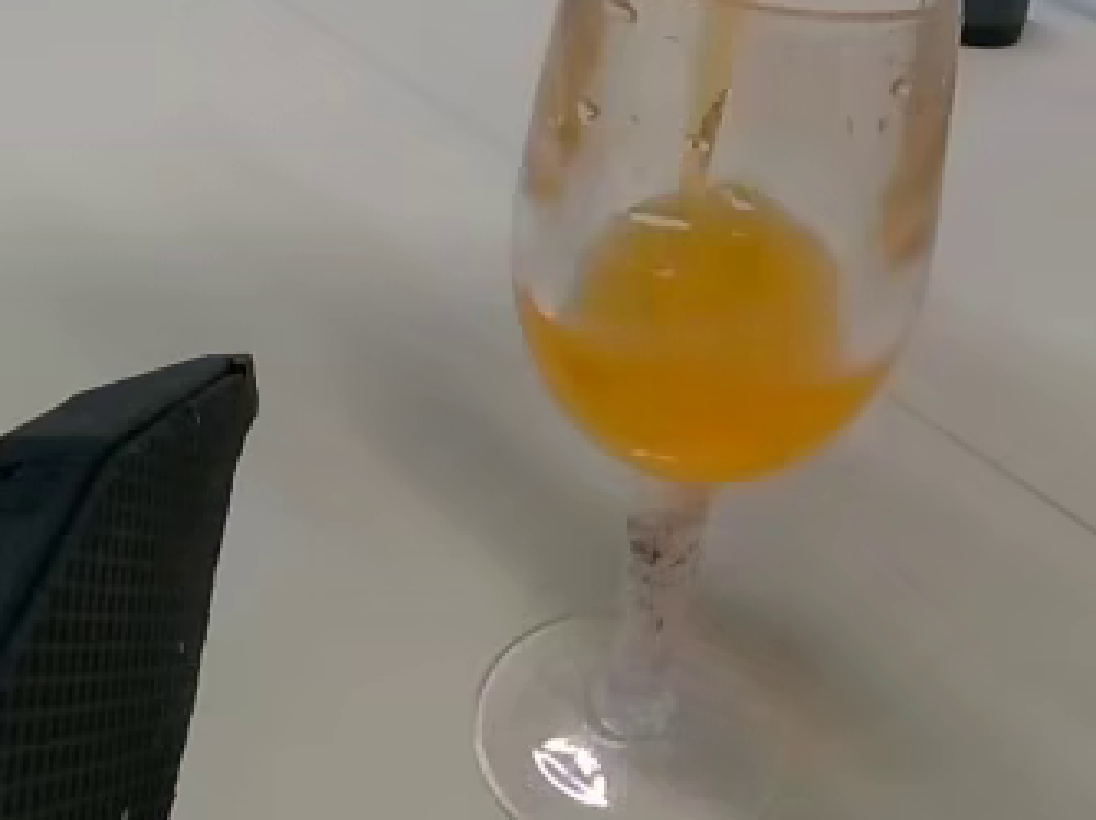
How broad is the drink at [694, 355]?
The true width of the drink at [694, 355] is 51 mm.
